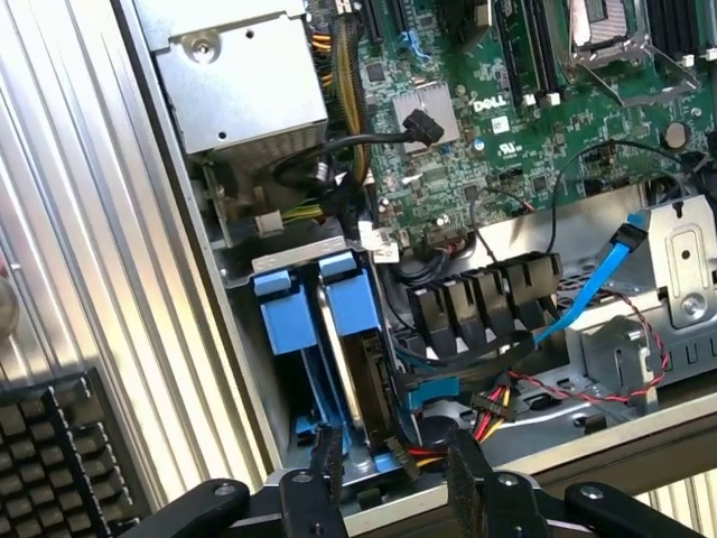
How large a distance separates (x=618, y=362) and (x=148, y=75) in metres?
0.285

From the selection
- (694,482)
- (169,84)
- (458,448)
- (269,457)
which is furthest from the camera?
(694,482)

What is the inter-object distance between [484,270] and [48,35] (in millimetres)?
363

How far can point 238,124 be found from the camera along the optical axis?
188mm

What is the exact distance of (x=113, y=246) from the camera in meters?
0.349

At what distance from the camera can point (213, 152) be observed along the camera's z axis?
0.197m

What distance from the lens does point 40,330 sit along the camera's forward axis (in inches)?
13.78

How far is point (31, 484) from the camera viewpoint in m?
0.330

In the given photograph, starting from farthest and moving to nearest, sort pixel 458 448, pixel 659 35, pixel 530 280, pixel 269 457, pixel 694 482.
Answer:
pixel 694 482, pixel 659 35, pixel 530 280, pixel 269 457, pixel 458 448

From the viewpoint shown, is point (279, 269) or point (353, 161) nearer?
point (279, 269)

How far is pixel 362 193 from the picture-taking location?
0.299 m

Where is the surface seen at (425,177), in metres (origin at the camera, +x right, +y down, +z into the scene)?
(0.053, -0.076, 0.348)

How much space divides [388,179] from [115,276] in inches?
9.09

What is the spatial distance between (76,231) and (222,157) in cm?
20.8

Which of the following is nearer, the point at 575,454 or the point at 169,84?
the point at 169,84

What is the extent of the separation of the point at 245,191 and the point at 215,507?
0.199 metres

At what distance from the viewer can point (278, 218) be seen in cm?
25.7

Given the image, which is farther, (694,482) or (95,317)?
(694,482)

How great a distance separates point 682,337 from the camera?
301mm

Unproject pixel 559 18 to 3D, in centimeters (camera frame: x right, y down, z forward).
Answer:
(15.9, -20.1, 34.3)

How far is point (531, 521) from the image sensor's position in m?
0.080

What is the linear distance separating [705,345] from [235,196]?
327 millimetres

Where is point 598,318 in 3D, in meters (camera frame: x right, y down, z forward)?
(0.162, 0.030, 0.294)
